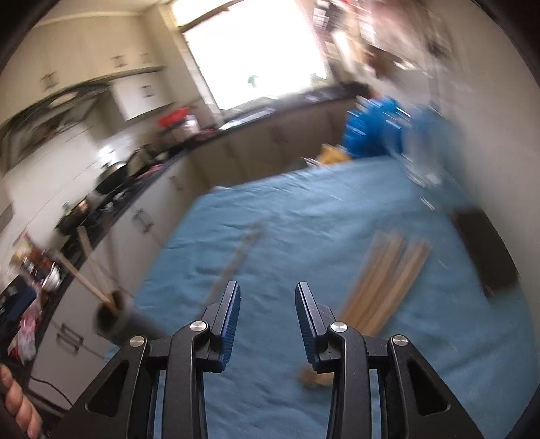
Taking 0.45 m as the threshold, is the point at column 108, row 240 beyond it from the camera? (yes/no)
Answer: Yes
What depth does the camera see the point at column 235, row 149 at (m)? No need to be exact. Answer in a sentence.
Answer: Relative to the camera, the point at column 235, row 149 sits at a depth of 1.44 m.
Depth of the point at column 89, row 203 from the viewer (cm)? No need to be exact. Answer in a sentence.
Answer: Relative to the camera, the point at column 89, row 203 sits at a depth of 86 cm.
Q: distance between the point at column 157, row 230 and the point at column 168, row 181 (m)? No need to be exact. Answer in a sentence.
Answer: The straight-line distance between the point at column 157, row 230 and the point at column 168, row 181 is 0.36 m.
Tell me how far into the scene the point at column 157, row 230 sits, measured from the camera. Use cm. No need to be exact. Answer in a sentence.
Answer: The point at column 157, row 230 lies at roughly 114 cm from the camera.
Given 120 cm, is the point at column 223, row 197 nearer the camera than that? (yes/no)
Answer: Yes
